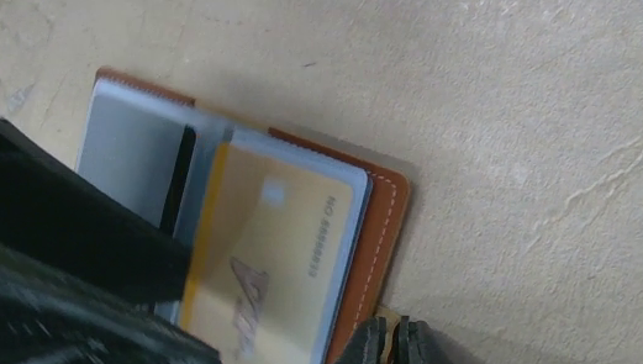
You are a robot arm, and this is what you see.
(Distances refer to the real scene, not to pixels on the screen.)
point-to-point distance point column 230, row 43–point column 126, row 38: 6.5 cm
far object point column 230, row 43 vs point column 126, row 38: point column 126, row 38
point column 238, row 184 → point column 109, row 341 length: 6.7 cm
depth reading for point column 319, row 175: 16.2 cm
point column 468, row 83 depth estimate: 14.8 cm
